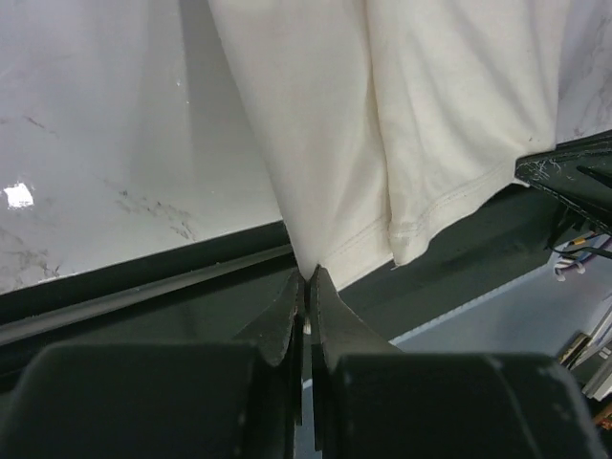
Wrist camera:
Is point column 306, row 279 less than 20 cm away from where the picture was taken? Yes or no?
Yes.
